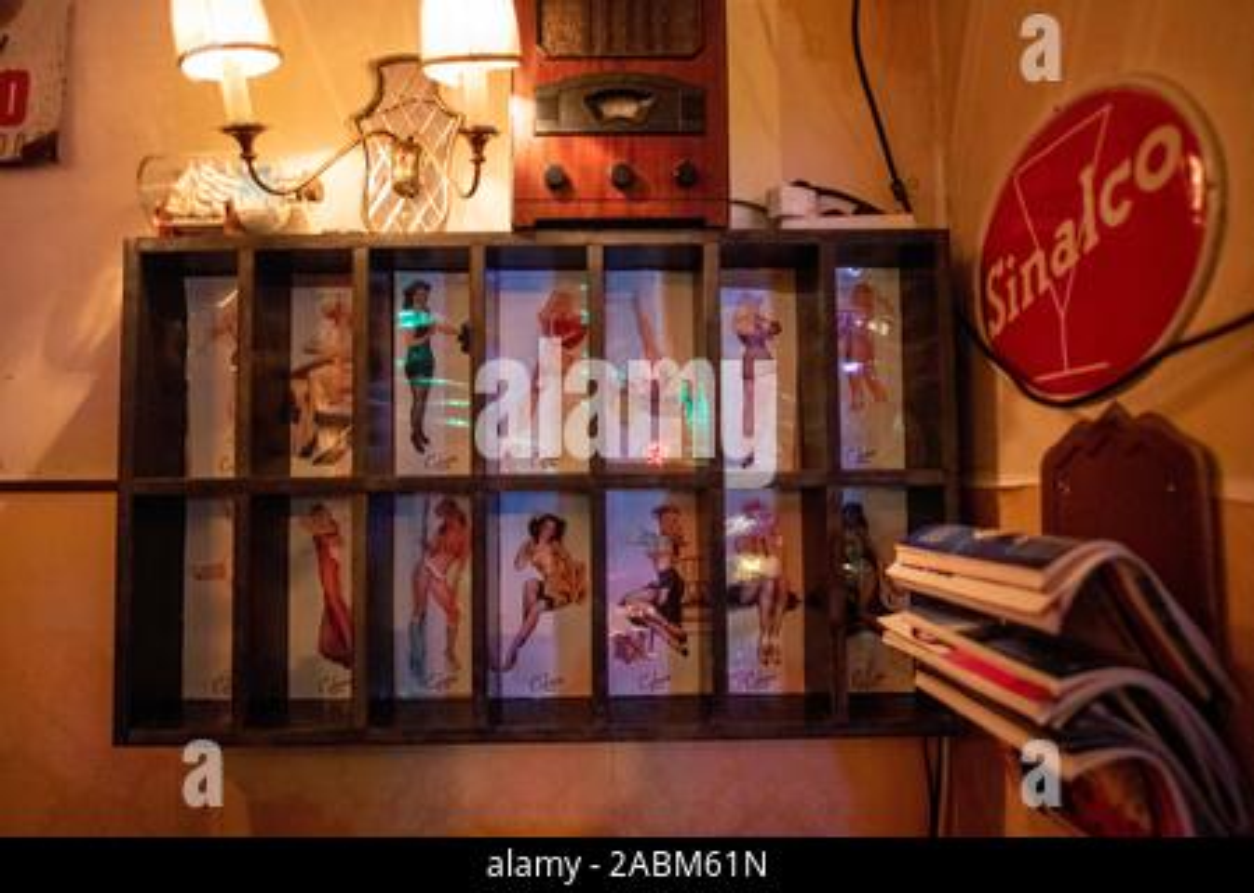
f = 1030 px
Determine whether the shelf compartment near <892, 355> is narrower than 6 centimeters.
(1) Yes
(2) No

2

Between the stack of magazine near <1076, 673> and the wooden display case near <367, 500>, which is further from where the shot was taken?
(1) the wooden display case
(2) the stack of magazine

1

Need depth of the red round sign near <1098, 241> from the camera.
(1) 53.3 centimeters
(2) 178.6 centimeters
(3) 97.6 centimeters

3

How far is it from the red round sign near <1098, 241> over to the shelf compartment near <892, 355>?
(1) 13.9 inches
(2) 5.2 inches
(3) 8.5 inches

1

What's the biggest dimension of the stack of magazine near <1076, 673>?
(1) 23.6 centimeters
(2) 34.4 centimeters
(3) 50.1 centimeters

2

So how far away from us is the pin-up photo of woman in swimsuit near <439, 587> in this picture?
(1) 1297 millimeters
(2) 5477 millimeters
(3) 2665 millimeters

1

